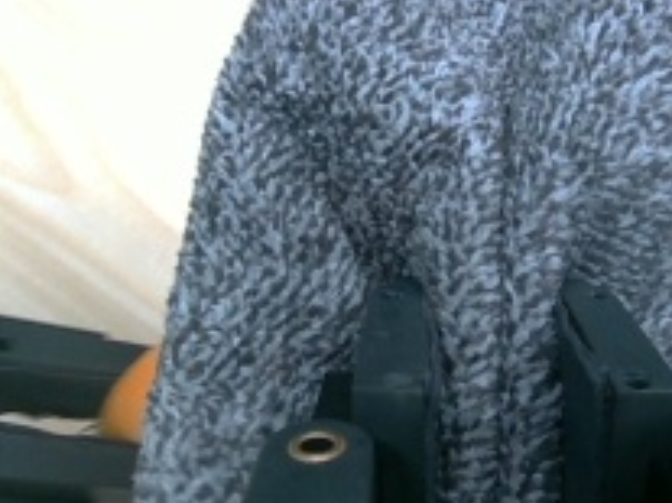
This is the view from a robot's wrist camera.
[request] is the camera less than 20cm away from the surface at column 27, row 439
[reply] Yes.
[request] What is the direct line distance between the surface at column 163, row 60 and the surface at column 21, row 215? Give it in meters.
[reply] 0.080m.
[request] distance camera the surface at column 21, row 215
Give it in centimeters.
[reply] 24.8cm.
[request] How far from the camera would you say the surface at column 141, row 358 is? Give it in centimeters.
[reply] 14.8cm.
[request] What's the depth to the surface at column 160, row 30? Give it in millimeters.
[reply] 290mm.
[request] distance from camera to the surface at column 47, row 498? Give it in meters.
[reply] 0.128m.
